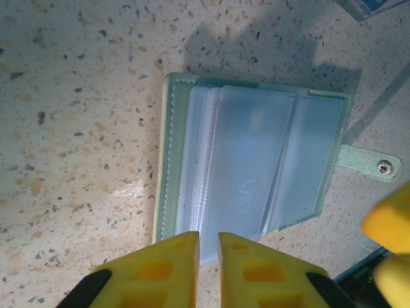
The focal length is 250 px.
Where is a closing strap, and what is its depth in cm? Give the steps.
Pixel: (368, 164)
Endpoints: (366, 175), (374, 151)
Size in pixels = √((374 - 366)² + (175 - 151)²) = 25 px
True size ≈ 2.1 cm
Depth = focal length × true size / size in pixels = 250 × 2.1 / 25 = 21.0 cm
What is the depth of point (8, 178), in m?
0.08
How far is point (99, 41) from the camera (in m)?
0.09
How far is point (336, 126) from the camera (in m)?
0.18
